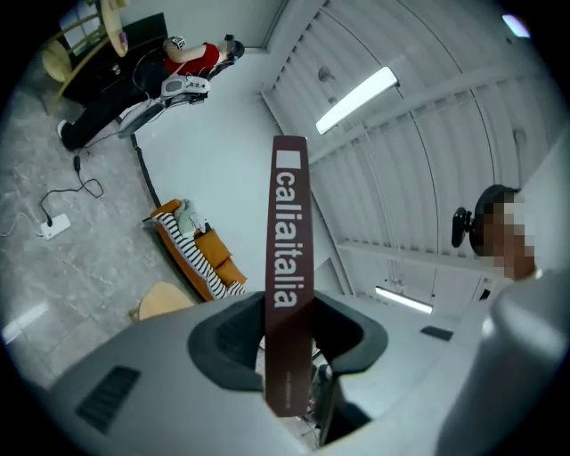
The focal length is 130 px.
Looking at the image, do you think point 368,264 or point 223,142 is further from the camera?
point 368,264

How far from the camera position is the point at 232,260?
6.053 feet

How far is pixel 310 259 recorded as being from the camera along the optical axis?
0.09m

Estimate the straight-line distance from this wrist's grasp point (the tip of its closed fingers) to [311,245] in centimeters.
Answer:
4.6

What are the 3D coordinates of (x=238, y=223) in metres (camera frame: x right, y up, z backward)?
(-0.663, 0.022, -1.870)

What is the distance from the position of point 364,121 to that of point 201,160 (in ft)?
6.59

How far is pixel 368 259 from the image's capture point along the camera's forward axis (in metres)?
2.15

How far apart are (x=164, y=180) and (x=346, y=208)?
2.71 metres

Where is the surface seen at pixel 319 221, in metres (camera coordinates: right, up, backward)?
(0.650, 0.078, -2.450)

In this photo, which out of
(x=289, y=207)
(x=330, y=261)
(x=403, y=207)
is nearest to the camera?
(x=289, y=207)

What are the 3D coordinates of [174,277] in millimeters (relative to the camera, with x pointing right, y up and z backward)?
(-1122, -530, -1089)

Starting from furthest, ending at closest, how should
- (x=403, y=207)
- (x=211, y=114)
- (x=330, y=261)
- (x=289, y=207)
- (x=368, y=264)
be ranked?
(x=330, y=261), (x=368, y=264), (x=211, y=114), (x=403, y=207), (x=289, y=207)

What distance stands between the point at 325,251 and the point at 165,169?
9.805ft

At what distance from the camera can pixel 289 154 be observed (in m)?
0.10

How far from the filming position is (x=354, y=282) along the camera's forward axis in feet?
9.21

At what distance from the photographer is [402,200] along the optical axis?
1.22 m

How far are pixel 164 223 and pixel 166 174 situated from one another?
2.987 ft

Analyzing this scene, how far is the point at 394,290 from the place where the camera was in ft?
6.08

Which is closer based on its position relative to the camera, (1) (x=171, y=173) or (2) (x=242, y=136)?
(1) (x=171, y=173)

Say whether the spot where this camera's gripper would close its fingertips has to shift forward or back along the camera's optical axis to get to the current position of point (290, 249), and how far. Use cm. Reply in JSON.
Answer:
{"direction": "back", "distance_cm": 2.2}

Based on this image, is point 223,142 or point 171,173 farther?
point 223,142

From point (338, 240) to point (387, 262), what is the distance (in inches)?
37.63

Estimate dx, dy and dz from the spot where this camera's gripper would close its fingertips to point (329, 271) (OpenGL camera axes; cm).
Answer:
(95.1, -93.0, -260.9)

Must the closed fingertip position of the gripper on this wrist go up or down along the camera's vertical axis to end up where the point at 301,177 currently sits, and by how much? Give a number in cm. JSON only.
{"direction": "up", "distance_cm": 9.0}

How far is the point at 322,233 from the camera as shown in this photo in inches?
98.53

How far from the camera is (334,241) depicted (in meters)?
2.46

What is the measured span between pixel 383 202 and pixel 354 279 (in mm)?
2083
